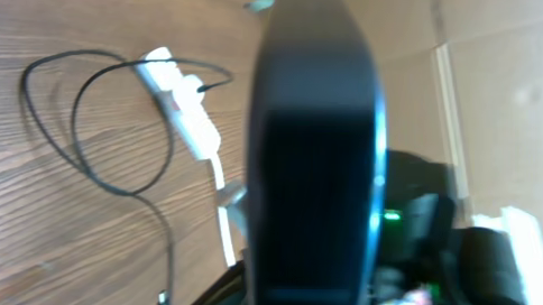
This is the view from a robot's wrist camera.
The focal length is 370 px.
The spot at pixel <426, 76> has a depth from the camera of 89.7cm.
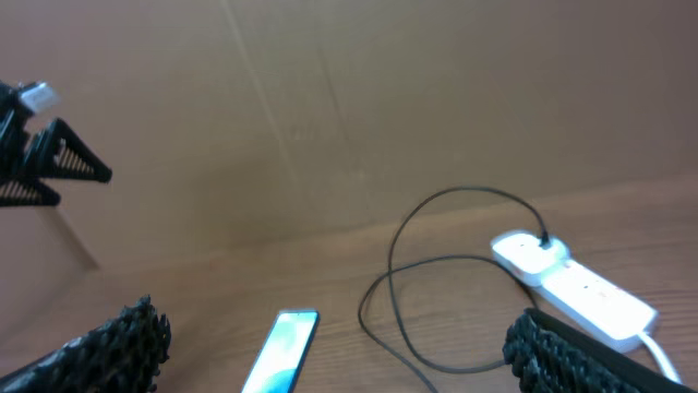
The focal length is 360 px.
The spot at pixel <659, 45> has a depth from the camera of 51.4cm.
